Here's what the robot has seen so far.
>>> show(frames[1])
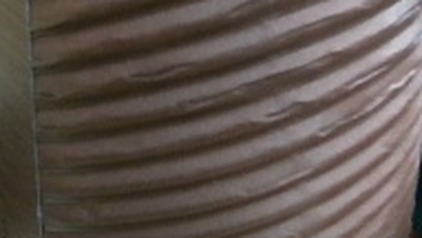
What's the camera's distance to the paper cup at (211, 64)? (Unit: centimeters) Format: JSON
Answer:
{"value_cm": 5.0}
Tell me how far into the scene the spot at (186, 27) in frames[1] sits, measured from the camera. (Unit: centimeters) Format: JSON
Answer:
{"value_cm": 4.8}
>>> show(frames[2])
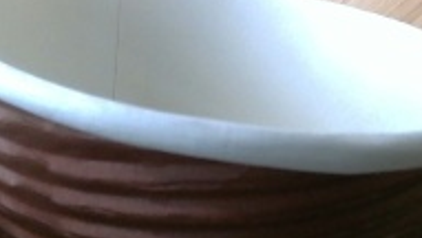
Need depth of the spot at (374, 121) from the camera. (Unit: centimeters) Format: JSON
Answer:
{"value_cm": 9.9}
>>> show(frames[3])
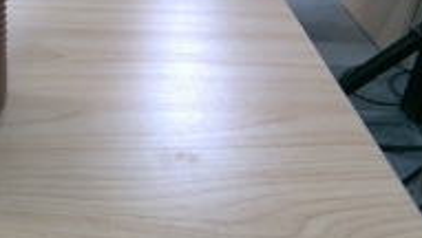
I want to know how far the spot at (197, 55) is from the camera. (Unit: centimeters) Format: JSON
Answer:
{"value_cm": 31.2}
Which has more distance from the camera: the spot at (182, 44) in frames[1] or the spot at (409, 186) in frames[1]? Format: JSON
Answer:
{"value": "spot at (409, 186) in frames[1]"}
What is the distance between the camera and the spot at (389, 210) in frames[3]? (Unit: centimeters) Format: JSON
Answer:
{"value_cm": 21.6}
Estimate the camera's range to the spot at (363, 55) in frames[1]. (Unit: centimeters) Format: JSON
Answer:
{"value_cm": 5.7}
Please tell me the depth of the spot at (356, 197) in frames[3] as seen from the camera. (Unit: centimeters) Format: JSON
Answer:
{"value_cm": 22.0}
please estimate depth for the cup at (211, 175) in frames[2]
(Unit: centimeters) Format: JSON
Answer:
{"value_cm": 4.9}
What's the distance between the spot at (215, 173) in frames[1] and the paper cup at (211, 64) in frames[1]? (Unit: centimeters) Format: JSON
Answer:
{"value_cm": 1.2}
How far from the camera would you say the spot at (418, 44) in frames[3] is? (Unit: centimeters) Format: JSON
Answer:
{"value_cm": 133.7}
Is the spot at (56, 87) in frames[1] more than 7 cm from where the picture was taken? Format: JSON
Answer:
{"value": false}
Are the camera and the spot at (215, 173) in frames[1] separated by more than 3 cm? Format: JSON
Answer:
{"value": true}
